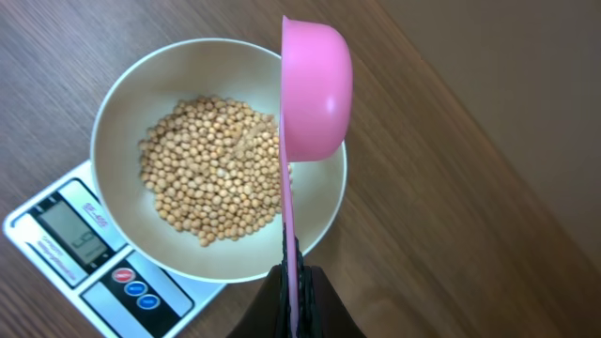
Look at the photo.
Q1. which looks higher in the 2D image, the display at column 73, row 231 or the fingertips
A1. The display at column 73, row 231

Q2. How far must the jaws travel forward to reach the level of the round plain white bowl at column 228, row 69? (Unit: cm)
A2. 18.2

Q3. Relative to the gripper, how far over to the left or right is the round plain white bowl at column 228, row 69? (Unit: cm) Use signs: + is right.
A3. -5.6

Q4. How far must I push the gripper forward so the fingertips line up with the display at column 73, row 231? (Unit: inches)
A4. 4.7

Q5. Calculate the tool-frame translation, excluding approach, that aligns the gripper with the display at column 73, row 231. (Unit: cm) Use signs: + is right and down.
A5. (-17.4, 7.0)

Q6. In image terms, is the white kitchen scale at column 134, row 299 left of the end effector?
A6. Yes

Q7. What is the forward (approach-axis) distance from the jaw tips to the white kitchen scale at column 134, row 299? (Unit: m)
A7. 0.100

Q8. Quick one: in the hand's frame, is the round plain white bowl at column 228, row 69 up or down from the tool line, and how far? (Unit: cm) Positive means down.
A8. -4.3

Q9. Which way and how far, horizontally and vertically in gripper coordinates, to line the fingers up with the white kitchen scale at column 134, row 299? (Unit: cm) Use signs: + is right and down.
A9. (-12.8, 12.0)

